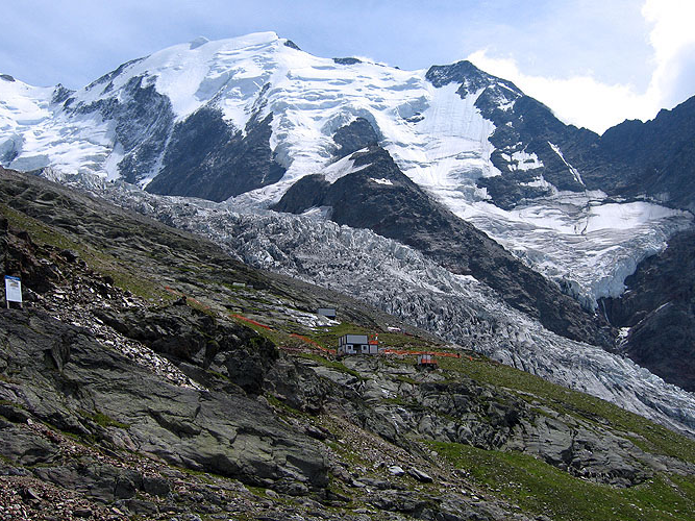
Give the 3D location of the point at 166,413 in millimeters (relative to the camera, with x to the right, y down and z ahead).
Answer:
(-7663, 6455, 29490)

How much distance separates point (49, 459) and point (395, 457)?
23007mm

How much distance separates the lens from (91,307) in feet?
123

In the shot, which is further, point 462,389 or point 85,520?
point 462,389

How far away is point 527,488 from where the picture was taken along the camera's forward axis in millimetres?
45202

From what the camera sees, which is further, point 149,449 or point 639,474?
point 639,474

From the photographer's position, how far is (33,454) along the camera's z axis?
877 inches

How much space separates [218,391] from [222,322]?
8.96 meters

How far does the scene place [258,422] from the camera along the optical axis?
3265 centimetres

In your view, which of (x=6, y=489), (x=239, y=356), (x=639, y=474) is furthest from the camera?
(x=639, y=474)

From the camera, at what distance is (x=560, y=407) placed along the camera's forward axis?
79150mm

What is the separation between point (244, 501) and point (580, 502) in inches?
1066

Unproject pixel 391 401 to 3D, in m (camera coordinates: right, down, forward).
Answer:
(4.02, 12.97, 63.94)

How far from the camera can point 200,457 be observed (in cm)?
2824

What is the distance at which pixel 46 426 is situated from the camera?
79.2 feet

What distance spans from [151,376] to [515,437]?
4158 cm

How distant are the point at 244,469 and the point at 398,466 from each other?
1233cm

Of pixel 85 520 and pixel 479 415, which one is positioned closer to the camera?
pixel 85 520

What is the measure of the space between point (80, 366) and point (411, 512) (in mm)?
16150

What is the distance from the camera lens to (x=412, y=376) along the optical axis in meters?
75.8

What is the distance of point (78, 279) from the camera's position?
3970cm

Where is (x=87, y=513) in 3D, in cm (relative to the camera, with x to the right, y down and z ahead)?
(-771, 749, 2068)

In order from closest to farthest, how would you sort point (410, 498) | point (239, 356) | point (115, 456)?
1. point (115, 456)
2. point (410, 498)
3. point (239, 356)
